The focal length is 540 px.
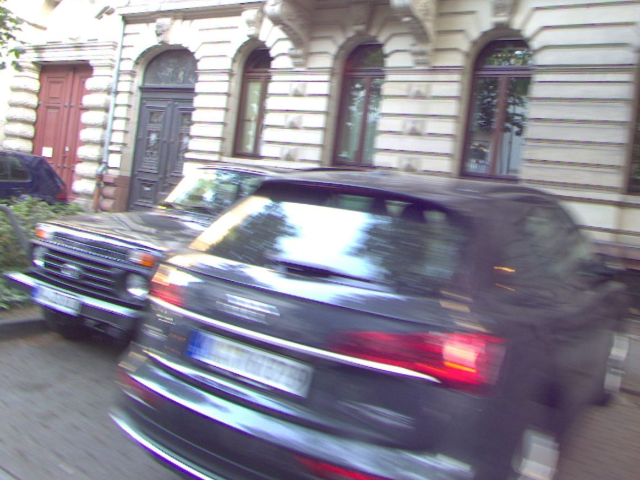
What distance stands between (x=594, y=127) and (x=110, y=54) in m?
11.2

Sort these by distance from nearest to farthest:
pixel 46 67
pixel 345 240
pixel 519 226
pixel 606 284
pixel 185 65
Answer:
pixel 345 240, pixel 519 226, pixel 606 284, pixel 185 65, pixel 46 67

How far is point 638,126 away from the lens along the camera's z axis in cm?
696

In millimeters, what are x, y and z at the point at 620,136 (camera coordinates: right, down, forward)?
(4051, -1349, 6793)

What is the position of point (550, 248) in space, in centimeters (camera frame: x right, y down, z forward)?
(126, 5, 281)

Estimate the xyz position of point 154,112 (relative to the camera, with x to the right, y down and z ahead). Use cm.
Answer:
(-375, -286, 1319)

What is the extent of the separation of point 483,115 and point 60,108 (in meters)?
11.2

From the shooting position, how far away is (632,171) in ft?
23.0

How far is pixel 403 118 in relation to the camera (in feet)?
29.1

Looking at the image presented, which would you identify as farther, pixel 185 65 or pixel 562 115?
pixel 185 65

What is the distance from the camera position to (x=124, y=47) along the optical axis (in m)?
13.3

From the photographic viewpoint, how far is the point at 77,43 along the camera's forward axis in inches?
588

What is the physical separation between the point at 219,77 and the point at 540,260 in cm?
996

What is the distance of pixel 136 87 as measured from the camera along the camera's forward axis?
43.6 ft

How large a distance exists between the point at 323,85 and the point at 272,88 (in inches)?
47.4

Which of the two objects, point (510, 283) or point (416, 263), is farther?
point (510, 283)

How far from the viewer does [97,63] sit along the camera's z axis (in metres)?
13.7

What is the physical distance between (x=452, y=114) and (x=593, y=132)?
2.17m

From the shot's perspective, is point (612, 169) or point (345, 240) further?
point (612, 169)

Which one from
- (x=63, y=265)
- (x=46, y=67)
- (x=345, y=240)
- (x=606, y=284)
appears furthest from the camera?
(x=46, y=67)

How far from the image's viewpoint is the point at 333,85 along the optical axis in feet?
32.4

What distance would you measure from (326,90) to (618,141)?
16.6ft

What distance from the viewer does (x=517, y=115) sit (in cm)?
1221
